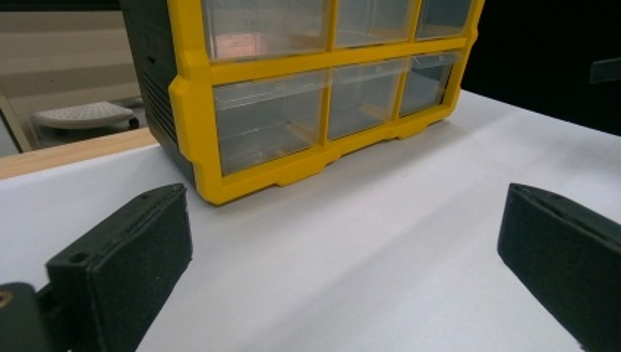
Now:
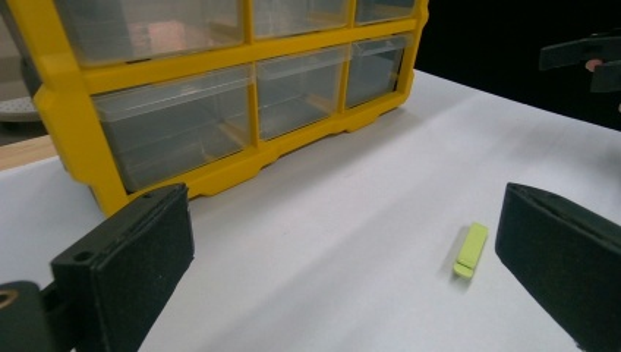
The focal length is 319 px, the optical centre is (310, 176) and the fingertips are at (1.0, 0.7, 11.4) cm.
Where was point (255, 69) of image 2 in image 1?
[332, 74]
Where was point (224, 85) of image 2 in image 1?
[308, 86]
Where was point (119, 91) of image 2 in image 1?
[230, 84]
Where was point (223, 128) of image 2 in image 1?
[290, 128]
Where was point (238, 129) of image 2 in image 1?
[305, 129]
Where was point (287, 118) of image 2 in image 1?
[347, 122]
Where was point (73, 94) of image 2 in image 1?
[202, 84]
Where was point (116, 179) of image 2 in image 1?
[217, 162]
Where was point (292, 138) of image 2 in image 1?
[352, 140]
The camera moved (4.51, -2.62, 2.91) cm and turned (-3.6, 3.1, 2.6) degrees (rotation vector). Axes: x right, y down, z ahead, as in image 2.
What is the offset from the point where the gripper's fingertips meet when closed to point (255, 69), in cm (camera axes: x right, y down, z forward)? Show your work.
Same point in image 1: (332, 74)
Lens distortion: small
With the camera's turn undone = (332, 74) rotated by (3.6, -3.1, -2.6) degrees = (310, 51)
Shift in x = 310 − 255 = 55 px
Pixels from centre = 310 − 310 = 0 px
Depth = (focal length × move right − pixels from centre × move ahead) / shift = (319 × 4.51 − 0 × 2.91) / 55 = (1438.69 − 0) / 55 = 1438.69 / 55 = 26.2 cm
Right of the camera = (x − centre x) × depth / focal length = (255 − 310) × 26.2 / 319 = -4.5 cm
Down from the camera = (y − centre y) × depth / focal length = (69 − 176) × 26.2 / 319 = -8.8 cm
From the fingertips = (right, down, depth) − fingertips = (-4.5, -8.8, 26.2) − (1.0, 0.7, 11.4) = (-5.5, -9.5, 14.8) cm
Is that point where the fingertips would close? no
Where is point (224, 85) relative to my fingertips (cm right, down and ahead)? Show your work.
Same point in image 1: (308, 86)
Lens distortion: small
With the camera's turn undone = (308, 86) rotated by (3.6, -3.1, -2.6) degrees = (286, 64)
Shift in x = 286 − 224 = 62 px
Pixels from centre = 286 − 310 = -24 px
Depth = (focal length × move right − pixels from centre × move ahead) / shift = (319 × 4.51 − (-24) × 2.91) / 62 = (1438.69 − (-69.84)) / 62 = 1508.53 / 62 = 24.3 cm
Right of the camera = (x − centre x) × depth / focal length = (224 − 310) × 24.3 / 319 = -6.6 cm
Down from the camera = (y − centre y) × depth / focal length = (85 − 176) × 24.3 / 319 = -6.9 cm
From the fingertips = (right, down, depth) − fingertips = (-6.6, -6.9, 24.3) − (1.0, 0.7, 11.4) = (-7.6, -7.6, 12.9) cm
Is that point where the fingertips would close? no
